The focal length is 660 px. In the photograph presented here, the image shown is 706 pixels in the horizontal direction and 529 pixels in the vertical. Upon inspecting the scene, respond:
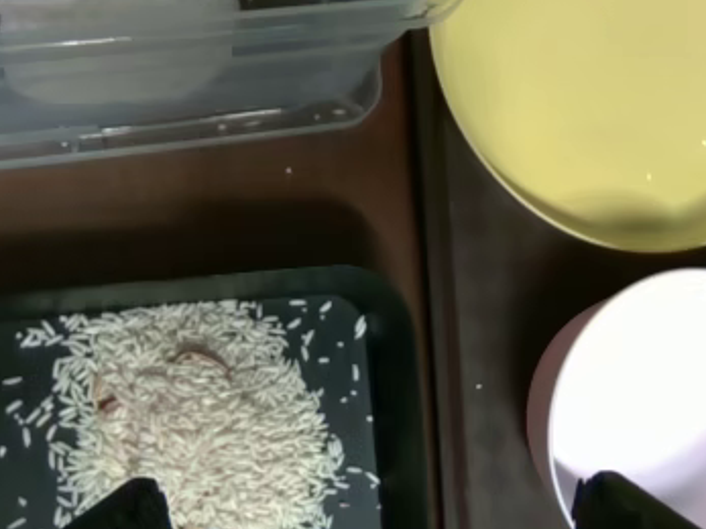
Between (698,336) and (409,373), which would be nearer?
(409,373)

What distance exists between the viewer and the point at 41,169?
25.0cm

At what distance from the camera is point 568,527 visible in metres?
0.273

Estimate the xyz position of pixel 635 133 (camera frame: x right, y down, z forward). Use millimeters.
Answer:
(124, -58, 288)

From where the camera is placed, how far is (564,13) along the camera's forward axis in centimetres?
28.6

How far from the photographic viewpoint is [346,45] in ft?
0.627

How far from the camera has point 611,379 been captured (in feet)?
0.905

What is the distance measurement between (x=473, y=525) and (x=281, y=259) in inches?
5.26

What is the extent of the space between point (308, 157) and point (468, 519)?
0.528 feet

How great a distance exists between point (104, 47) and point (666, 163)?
0.237 m

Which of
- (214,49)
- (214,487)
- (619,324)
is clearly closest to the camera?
(214,49)

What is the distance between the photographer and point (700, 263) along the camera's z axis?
29.3 cm

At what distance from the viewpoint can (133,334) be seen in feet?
0.811

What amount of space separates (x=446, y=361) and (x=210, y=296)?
98 millimetres

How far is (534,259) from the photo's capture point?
279 millimetres

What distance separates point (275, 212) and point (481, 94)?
9.9 cm

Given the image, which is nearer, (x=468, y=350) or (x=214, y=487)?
(x=214, y=487)

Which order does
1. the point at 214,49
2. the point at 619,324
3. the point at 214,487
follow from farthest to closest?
the point at 619,324 → the point at 214,487 → the point at 214,49

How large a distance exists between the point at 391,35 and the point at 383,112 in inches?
3.43

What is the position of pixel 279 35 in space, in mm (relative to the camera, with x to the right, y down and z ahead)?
(-18, -58, 168)

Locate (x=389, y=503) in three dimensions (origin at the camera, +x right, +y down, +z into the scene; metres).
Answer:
(0.015, 0.095, 0.262)

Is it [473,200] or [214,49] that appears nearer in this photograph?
[214,49]

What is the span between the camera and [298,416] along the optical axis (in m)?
0.257
